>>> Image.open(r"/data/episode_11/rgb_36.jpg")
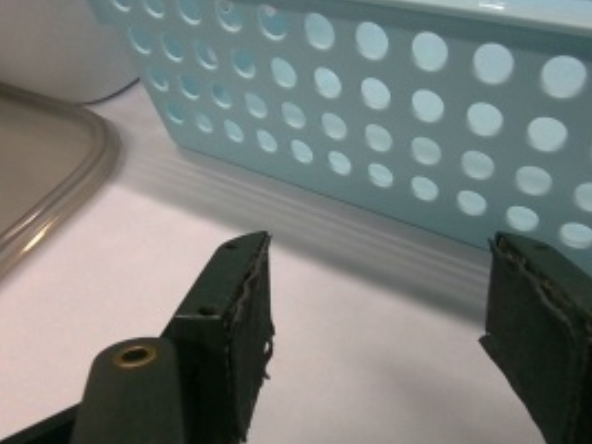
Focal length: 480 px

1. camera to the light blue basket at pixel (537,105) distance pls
Its depth is about 10.5 cm.
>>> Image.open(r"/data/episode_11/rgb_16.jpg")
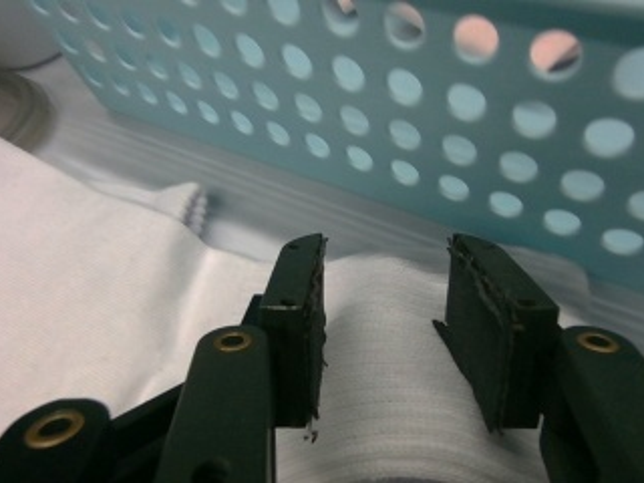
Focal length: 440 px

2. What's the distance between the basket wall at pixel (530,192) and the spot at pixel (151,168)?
Best guess: 14.1 cm.
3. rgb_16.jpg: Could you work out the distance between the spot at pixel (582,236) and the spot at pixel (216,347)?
Around 9.7 cm.
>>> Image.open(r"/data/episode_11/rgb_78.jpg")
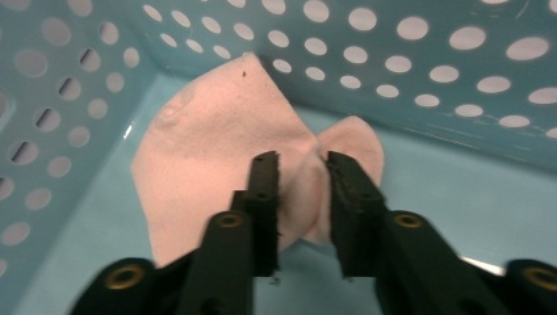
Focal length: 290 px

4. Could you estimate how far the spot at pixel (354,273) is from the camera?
Depth: 7.9 cm.
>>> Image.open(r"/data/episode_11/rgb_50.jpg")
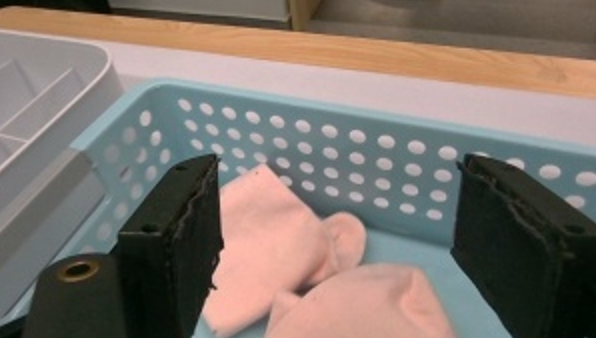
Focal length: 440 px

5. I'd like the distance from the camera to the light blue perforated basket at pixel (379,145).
Somewhere near 22.1 cm.
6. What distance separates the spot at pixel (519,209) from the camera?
Close to 7.9 cm.
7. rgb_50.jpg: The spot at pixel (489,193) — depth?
That's 8.8 cm.
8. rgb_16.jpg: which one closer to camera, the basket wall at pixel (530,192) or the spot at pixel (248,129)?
I'd say the basket wall at pixel (530,192).
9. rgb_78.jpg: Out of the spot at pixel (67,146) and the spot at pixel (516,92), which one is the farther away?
The spot at pixel (67,146) is more distant.
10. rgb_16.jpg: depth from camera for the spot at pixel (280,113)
Roughly 13.5 cm.
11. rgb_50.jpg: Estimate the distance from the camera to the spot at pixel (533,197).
8.0 cm.
